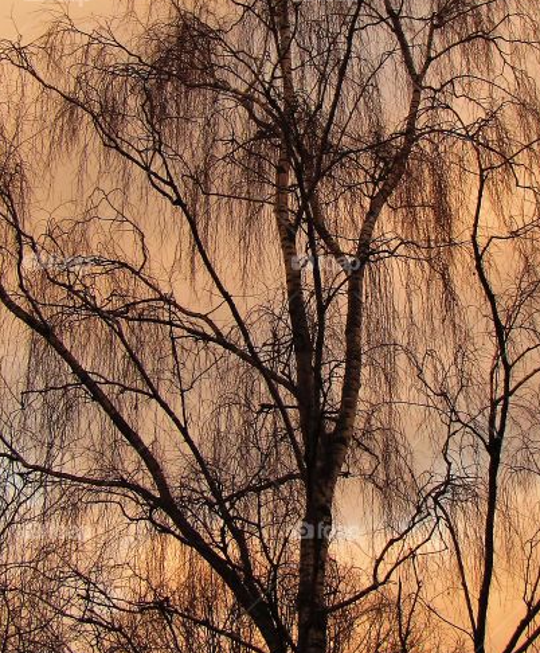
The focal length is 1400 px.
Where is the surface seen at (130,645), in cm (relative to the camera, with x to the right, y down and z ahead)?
(-85, 195, 856)

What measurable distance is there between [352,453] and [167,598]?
150 cm

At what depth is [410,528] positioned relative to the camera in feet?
27.3

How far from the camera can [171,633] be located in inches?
363

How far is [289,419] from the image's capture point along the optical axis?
28.7 feet

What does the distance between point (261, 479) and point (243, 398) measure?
20.8 inches

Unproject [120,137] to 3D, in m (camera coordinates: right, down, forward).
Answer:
(-1.00, -1.26, 9.46)

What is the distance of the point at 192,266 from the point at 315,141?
3.88ft

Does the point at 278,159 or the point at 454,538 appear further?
the point at 278,159

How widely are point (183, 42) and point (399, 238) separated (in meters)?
2.14

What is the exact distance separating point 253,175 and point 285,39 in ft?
3.33

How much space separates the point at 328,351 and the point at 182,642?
2.54 meters

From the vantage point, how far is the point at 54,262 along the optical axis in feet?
29.3

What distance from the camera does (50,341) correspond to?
867 centimetres

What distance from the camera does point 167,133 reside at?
379 inches

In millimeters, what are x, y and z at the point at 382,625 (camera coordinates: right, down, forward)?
(889, 2367, 11038)

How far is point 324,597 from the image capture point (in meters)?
8.80

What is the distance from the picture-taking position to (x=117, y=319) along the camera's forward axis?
8.80m

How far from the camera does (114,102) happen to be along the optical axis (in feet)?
31.4
